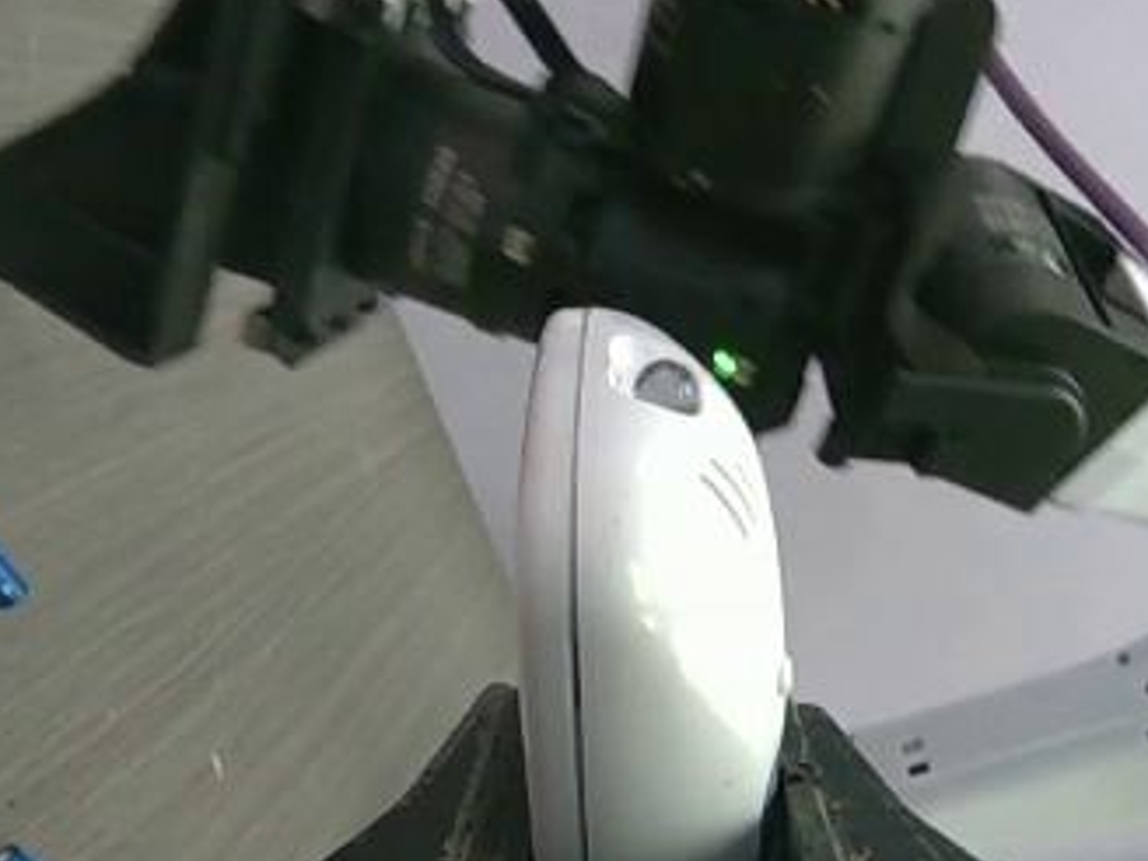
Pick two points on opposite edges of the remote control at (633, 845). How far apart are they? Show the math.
True span: about 1.8 cm
Opposite edges: (533, 849), (767, 841)
Apparent span = sqrt((767 - 533)^2 + (849 - 841)^2) = 234 px
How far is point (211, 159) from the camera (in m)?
0.292
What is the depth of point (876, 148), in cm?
29.1
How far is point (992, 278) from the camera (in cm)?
31.8
